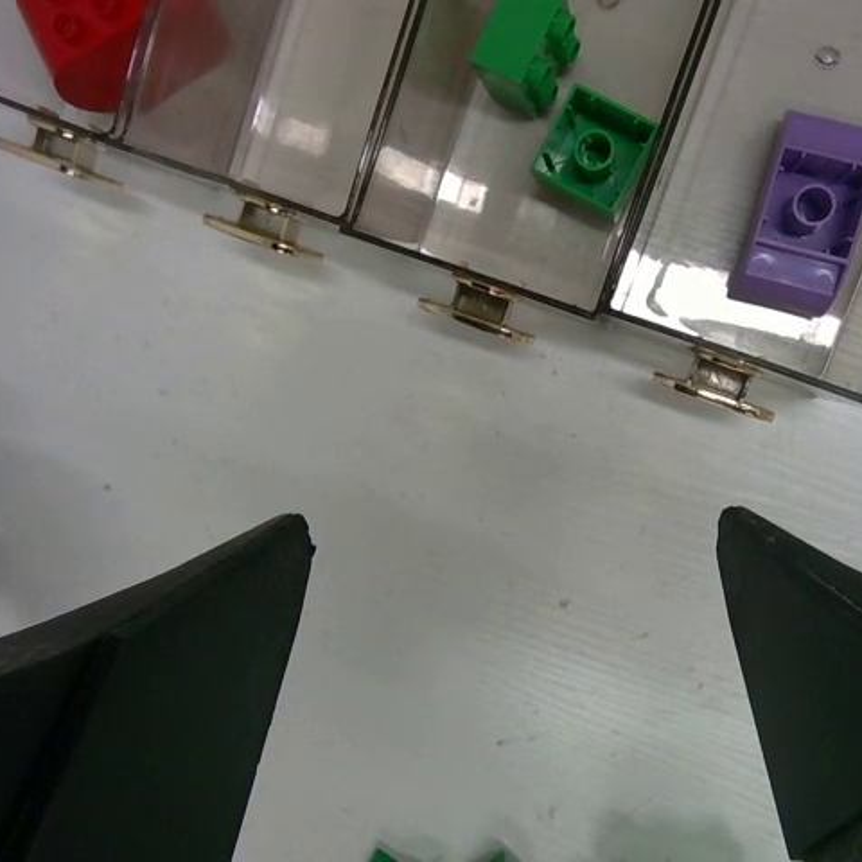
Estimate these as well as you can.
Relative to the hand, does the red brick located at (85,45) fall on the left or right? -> left
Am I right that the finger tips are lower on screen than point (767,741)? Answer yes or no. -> No
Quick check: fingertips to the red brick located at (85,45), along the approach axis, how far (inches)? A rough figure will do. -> 7
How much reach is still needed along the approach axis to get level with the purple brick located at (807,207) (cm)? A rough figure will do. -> 12
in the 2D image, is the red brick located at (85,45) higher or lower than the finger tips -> Higher
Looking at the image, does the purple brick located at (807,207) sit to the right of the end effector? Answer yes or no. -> Yes
